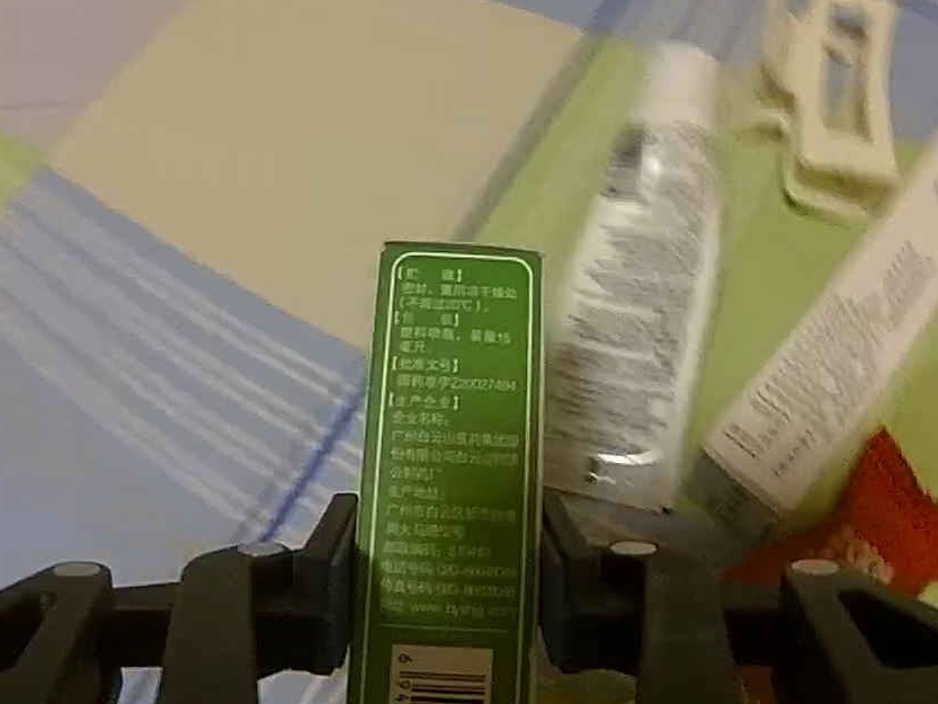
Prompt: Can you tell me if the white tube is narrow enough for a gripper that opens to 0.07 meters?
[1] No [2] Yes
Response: 2

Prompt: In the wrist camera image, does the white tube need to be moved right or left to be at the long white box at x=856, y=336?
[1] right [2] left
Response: 1

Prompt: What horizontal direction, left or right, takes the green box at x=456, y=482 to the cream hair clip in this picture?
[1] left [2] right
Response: 2

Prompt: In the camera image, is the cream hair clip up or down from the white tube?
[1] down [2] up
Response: 2

